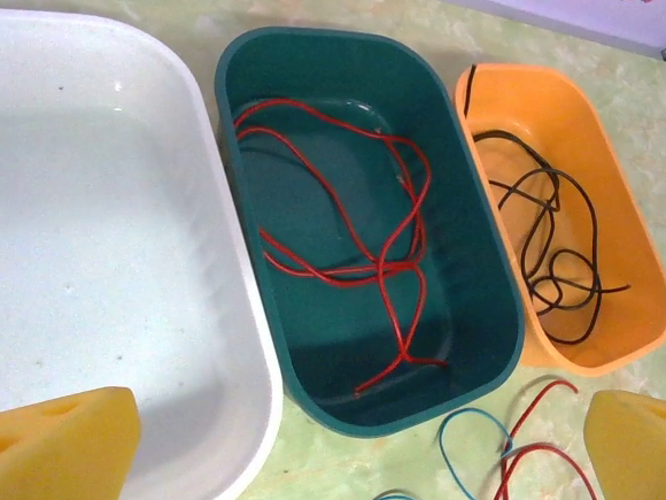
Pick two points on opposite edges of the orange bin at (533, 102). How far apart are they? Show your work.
Actual size ≈ 24.7 cm
Edges: (528, 66), (608, 372)
Size in pixels = √((608 - 528)² + (372 - 66)²) = 316 px
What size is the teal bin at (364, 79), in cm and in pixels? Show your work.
Actual size ≈ 24.3 cm
Edges: (316, 28), (424, 419)
Size in pixels = √((424 - 316)² + (419 - 28)²) = 406 px
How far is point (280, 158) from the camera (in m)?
0.320
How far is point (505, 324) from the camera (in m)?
0.293
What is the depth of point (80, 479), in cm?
7.6
